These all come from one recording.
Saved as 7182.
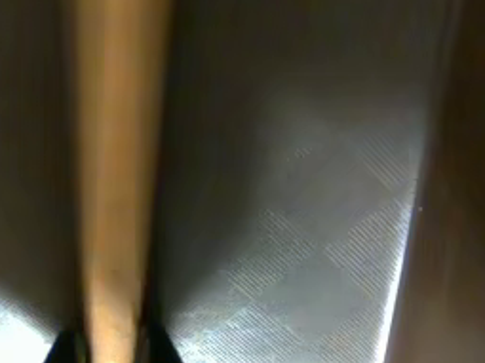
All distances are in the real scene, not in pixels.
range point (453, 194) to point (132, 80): 46 millimetres
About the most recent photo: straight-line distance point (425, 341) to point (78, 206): 56 millimetres
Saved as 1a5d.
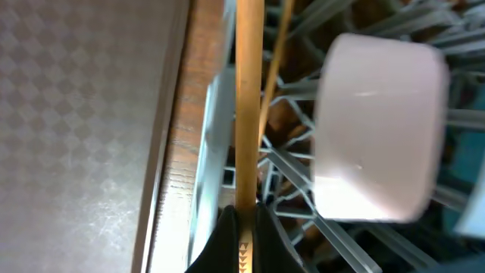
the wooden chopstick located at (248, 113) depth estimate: 80 millimetres
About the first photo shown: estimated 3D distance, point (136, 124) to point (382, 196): 35 millimetres
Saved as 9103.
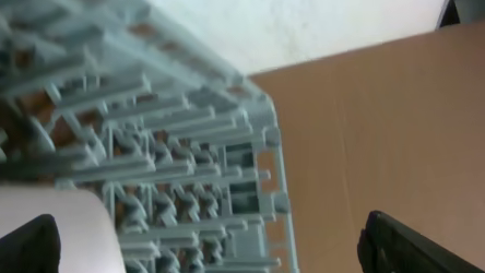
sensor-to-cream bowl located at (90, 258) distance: 140 millimetres
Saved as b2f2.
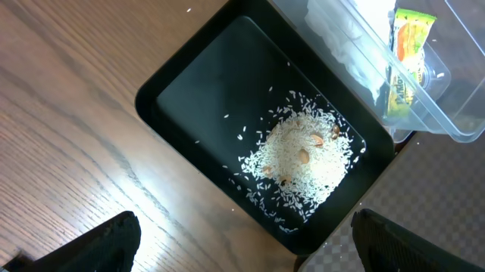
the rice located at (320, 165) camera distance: 328 millimetres
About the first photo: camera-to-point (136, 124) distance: 80 millimetres
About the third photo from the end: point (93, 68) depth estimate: 198 millimetres
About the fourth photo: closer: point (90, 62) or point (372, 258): Point (372, 258)
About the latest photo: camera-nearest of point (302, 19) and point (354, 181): Point (302, 19)
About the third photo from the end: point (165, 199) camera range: 221 millimetres
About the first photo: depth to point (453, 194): 91 millimetres
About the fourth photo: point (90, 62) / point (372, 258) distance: 316 millimetres
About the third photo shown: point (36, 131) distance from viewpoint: 229 millimetres
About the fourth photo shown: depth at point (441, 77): 339 millimetres
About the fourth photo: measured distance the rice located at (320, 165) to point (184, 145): 178 millimetres
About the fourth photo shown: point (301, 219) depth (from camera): 326 millimetres
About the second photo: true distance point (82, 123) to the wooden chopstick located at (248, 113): 182 millimetres
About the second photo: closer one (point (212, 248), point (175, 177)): Point (212, 248)
